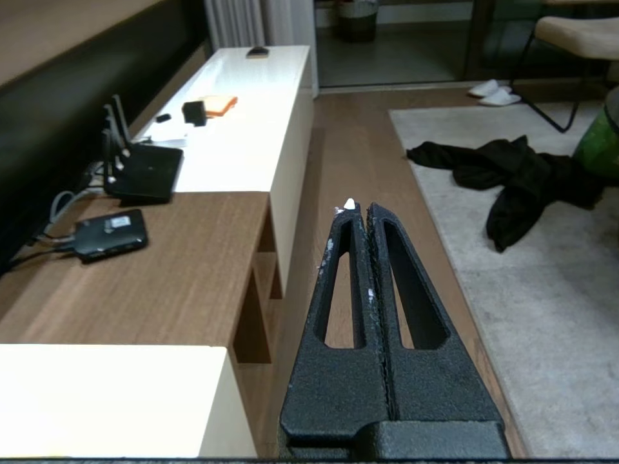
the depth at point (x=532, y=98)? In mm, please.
The distance from the camera to point (x=532, y=98) is 2158 mm.
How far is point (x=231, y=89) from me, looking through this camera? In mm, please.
In camera coordinates, point (x=231, y=89) has a depth of 1246 mm.
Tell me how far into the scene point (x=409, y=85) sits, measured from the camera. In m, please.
In camera coordinates, point (x=409, y=85) has a depth of 2.374 m.
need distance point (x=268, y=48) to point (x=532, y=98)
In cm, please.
Point (x=268, y=48) and point (x=532, y=98) are 143.0 cm apart.
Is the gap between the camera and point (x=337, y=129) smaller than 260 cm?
yep
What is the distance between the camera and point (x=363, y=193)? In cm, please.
Seen from the camera, point (x=363, y=193) lies at a depth of 154.4 cm.
